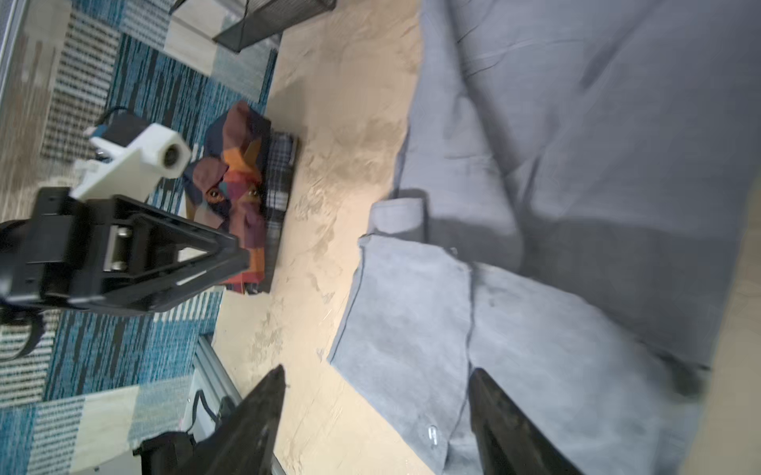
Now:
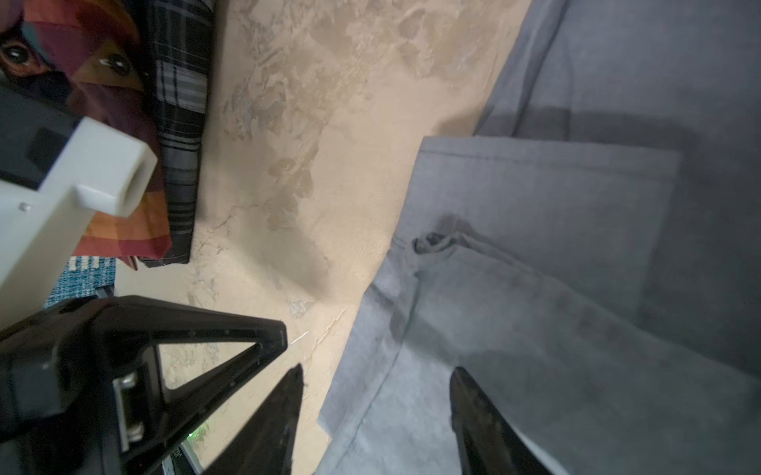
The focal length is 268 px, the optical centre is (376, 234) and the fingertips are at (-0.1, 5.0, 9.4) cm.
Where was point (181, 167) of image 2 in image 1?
[273, 237]
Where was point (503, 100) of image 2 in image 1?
[401, 184]
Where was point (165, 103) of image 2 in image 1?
[269, 207]
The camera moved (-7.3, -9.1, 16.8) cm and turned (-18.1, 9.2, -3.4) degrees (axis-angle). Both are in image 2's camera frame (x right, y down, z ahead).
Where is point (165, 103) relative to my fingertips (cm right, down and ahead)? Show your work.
Match in image 1: (269, 207)
Lens distortion: small
With the camera's turn undone = (269, 207) rotated by (18.1, -9.2, 3.4) degrees = (206, 99)
Disparity in x = 206 - 165 = 41 px
Pixels from centre = 206 - 376 = -170 px
Depth = (focal length × move right - pixels from centre × move ahead) / disparity = (268 × (-7.3) - (-170) × 16.8) / 41 = (-1956.4 - (-2856)) / 41 = 899.6 / 41 = 21.9 cm
Right of the camera ≈ -17.3 cm
Down from the camera ≈ -10.1 cm
From the fingertips = (right, down, depth) - fingertips = (-17.3, -10.1, 21.9) - (-0.1, 5.0, 9.4) = (-17.2, -15.1, 12.5) cm
Between the fingers? no
